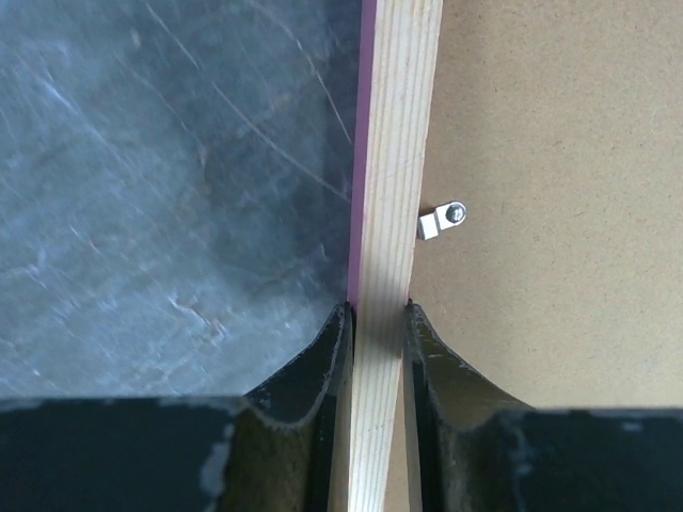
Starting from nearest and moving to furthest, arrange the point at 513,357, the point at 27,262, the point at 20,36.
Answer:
1. the point at 20,36
2. the point at 27,262
3. the point at 513,357

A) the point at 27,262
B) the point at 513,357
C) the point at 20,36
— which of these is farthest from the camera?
the point at 513,357

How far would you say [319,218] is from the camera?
143 mm

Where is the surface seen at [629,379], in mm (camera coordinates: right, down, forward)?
(122, 52, 184)

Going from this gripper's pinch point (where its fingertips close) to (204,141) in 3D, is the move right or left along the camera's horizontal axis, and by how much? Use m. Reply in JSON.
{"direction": "left", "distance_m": 0.050}

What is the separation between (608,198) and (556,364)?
6.9 centimetres

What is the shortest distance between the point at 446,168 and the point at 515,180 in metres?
0.02

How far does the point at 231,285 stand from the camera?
0.15 meters

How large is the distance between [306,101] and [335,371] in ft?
0.24

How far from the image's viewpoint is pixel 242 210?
0.14 m

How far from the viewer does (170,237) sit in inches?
5.53

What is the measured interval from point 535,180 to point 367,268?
0.06 meters

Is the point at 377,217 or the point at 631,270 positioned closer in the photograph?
the point at 377,217

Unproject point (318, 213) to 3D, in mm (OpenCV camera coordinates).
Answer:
(-7, -13, 143)

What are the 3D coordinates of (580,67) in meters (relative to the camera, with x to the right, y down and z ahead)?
(0.068, -0.054, 0.125)

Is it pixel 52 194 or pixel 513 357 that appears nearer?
pixel 52 194

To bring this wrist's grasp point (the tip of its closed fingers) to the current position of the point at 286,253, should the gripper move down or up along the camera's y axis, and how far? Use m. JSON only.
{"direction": "up", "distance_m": 0.020}

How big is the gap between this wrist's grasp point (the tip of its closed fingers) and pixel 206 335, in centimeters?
5.8

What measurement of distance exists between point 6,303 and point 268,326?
0.245 ft

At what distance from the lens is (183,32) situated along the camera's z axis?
117 millimetres

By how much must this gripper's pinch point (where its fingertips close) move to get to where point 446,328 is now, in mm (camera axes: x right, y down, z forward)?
(25, 7, 13)

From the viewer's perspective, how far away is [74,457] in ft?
0.11

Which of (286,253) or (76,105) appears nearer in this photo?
(76,105)

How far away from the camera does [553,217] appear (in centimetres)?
14.6

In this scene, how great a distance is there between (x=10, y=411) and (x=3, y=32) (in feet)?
0.37

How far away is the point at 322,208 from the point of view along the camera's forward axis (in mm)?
142

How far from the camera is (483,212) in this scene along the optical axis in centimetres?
14.3
